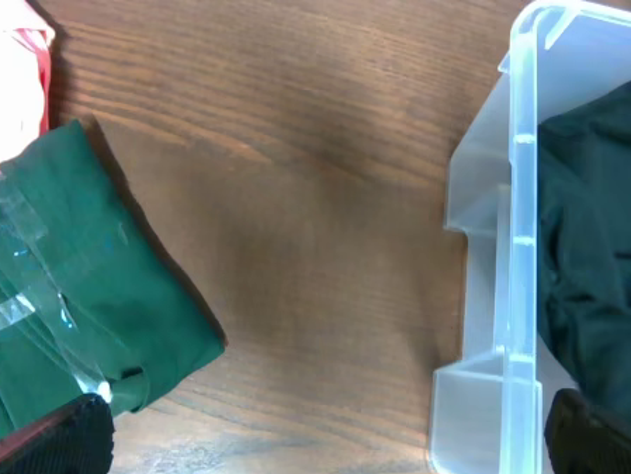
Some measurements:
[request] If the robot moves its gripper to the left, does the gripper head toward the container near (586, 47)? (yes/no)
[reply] no
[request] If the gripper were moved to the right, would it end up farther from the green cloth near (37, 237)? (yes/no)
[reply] yes
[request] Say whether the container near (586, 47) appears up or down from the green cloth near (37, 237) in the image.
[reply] up
